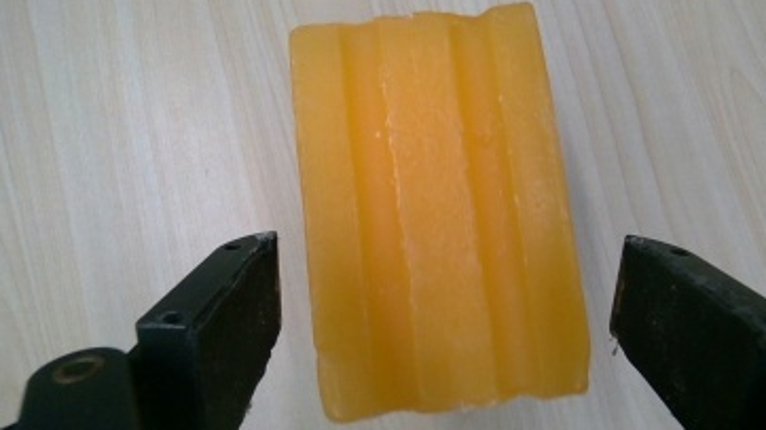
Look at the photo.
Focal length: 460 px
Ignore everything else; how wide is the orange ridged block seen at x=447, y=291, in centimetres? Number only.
6.8
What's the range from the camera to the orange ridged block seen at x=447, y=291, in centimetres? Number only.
11.7
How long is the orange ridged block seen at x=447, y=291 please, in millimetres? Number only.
105
